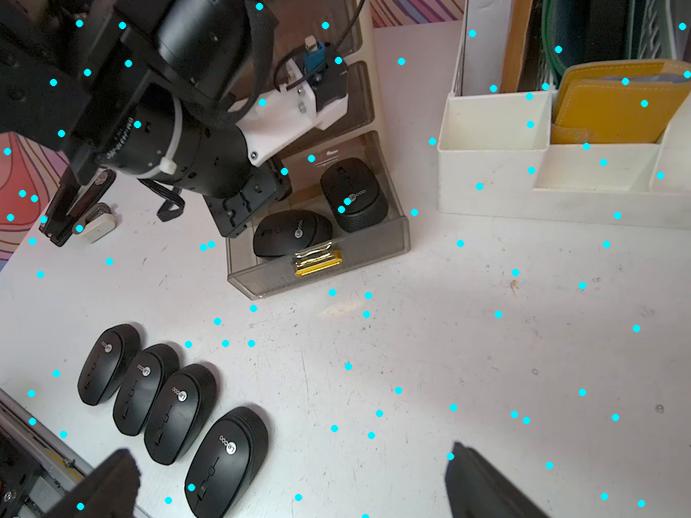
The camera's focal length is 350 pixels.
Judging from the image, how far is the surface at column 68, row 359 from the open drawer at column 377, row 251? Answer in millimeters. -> 436 mm
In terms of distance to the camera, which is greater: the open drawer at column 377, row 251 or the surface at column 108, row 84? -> the open drawer at column 377, row 251
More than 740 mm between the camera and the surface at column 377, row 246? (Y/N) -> N
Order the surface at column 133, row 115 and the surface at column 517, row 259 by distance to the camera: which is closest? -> the surface at column 133, row 115
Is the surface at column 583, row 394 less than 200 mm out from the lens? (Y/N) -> N
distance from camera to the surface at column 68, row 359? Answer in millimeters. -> 427 mm
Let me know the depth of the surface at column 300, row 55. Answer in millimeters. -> 272 mm
